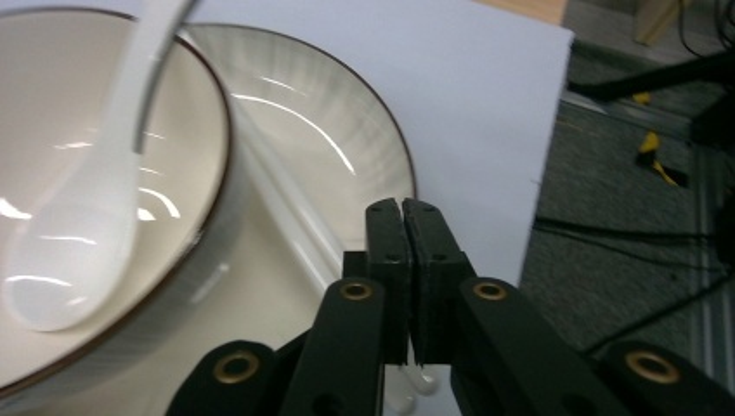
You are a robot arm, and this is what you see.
Operator: Is the white spoon @ <78, 260> at a shallower depth than the plate @ <347, 148>?
Robot: Yep
Operator: What distance separates the spot at pixel <56, 347> from the camera? (in cm) Roughly is fine. Leave out the unit.
Robot: 12
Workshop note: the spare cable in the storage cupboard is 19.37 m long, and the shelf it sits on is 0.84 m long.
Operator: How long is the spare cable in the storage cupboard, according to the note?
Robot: 19.37 m
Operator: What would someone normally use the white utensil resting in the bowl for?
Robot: Scooping up soup or food
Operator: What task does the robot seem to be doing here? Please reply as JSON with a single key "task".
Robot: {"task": "handling tableware"}
Operator: Identify whichever of the spot at pixel <212, 85> and the spot at pixel <293, 146> lies farther from the camera.
Robot: spot at pixel <293, 146>
Operator: I want to know how far the spot at pixel <578, 42> is from the camera. (in cm) Roughly is fine. Leave out the unit.
Robot: 111
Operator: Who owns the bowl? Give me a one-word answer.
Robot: Unknown
